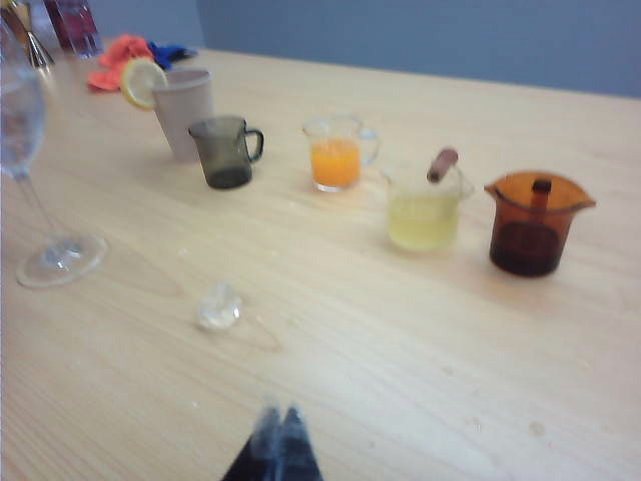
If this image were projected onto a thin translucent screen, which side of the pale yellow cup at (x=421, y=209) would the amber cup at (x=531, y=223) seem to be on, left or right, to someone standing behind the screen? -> Left
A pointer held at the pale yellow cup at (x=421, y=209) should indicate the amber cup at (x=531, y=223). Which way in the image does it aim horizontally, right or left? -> Right
